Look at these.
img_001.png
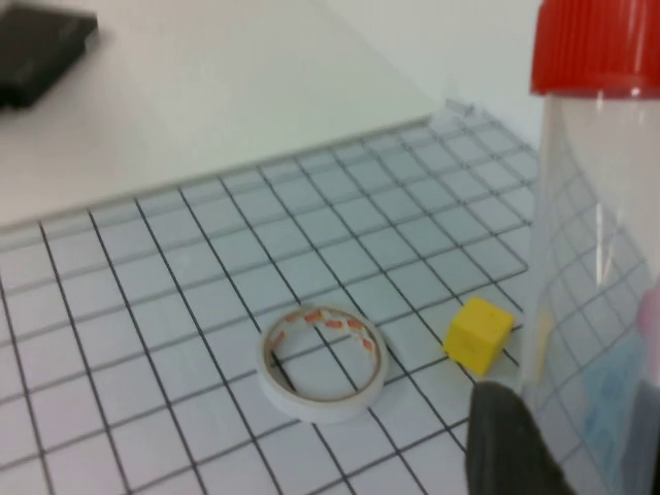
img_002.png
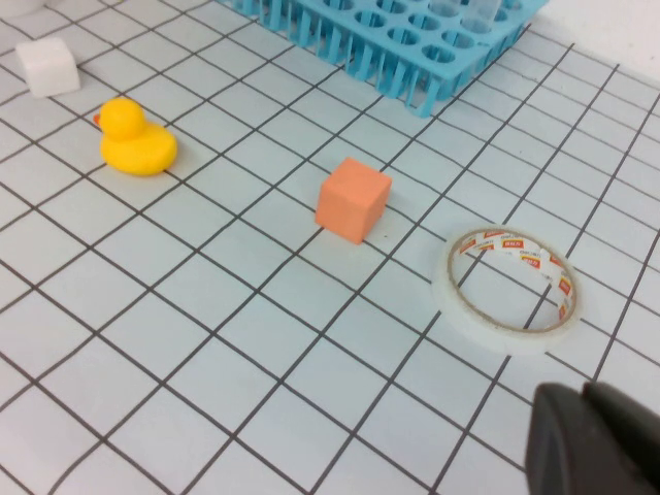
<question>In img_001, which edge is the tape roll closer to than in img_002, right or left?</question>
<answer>Left</answer>
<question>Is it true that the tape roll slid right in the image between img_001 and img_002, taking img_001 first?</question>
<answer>Yes</answer>
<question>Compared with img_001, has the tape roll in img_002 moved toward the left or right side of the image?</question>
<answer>Right</answer>
